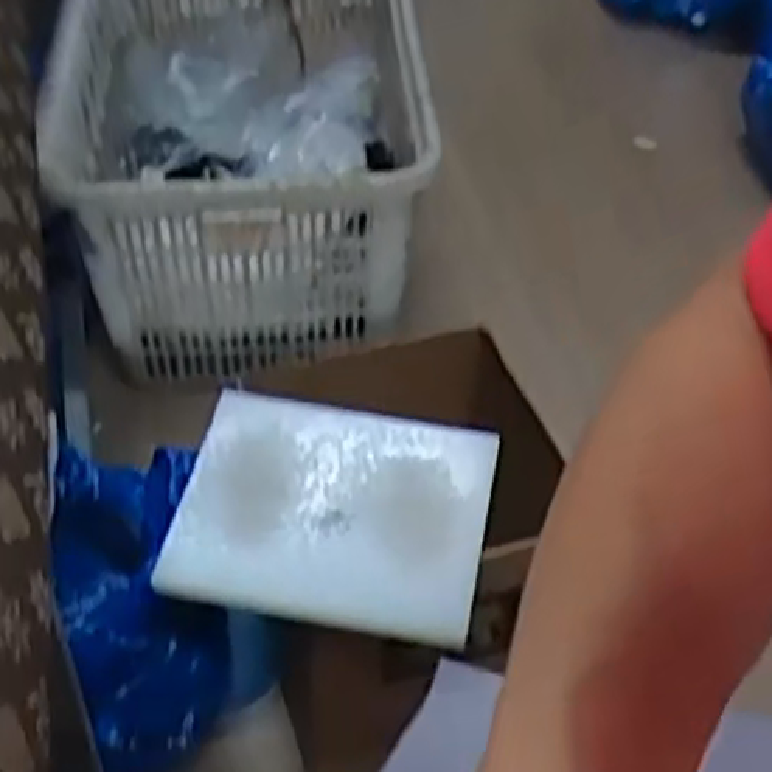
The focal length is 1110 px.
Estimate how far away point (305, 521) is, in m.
0.87
